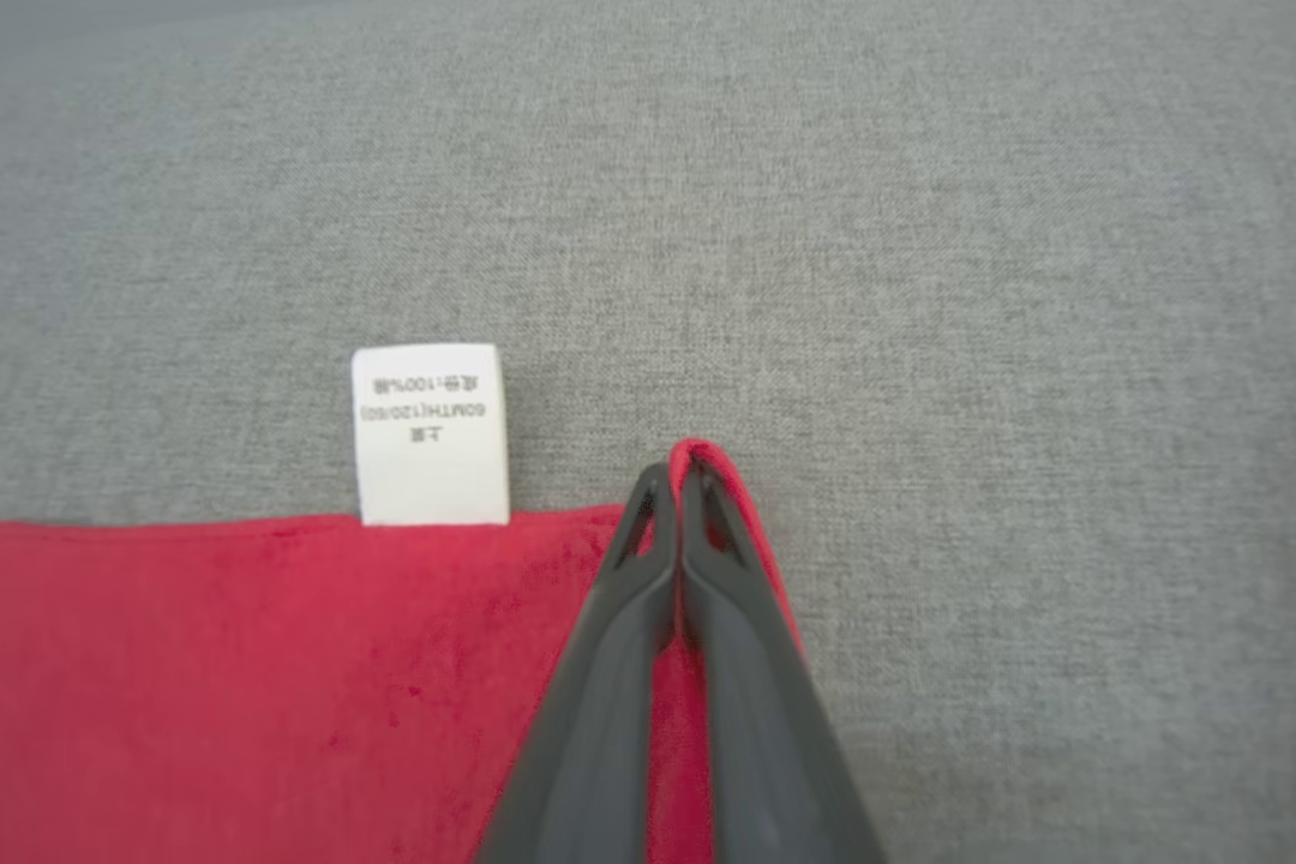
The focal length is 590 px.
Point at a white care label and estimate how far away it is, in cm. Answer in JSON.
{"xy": [430, 406], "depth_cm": 10.0}
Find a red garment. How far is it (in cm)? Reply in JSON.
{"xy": [243, 691], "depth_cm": 10.0}
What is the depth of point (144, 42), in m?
0.170
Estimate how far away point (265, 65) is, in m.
0.160
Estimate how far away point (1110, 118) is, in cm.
13.5
